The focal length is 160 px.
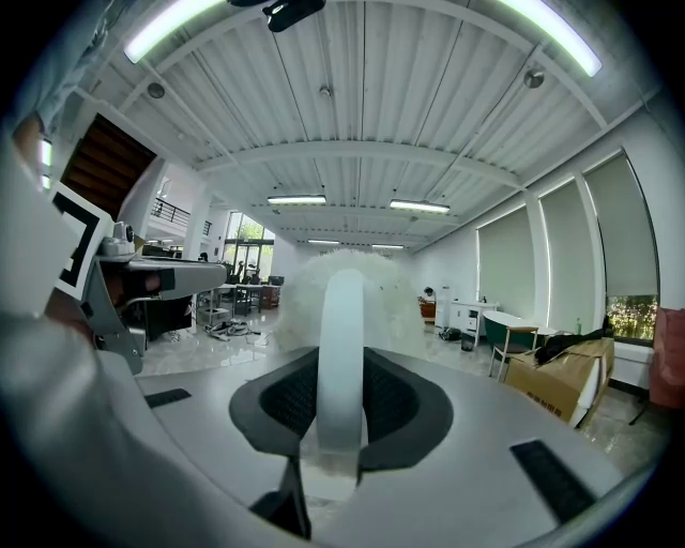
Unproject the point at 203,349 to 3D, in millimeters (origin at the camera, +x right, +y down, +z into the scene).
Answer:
(-1864, 1073, 1610)

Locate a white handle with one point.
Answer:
(344, 321)

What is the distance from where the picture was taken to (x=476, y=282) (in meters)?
3.007

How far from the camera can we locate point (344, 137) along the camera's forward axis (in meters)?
1.763

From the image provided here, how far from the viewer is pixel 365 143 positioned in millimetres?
1777

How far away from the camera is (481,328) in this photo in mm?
2344

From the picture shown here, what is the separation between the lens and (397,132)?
1583mm

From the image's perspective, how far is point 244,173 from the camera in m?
2.291

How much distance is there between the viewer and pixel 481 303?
2.415m

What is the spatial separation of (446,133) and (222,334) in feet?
13.945

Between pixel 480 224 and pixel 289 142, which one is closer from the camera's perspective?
pixel 289 142

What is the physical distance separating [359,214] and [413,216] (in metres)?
1.240

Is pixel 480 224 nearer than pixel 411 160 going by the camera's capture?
No

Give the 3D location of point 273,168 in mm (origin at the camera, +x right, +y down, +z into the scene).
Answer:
(-1223, -1719, 2395)

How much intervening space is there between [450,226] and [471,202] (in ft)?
3.800

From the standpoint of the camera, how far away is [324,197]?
280.6 cm

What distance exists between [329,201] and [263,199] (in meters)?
1.591

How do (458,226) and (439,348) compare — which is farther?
(458,226)
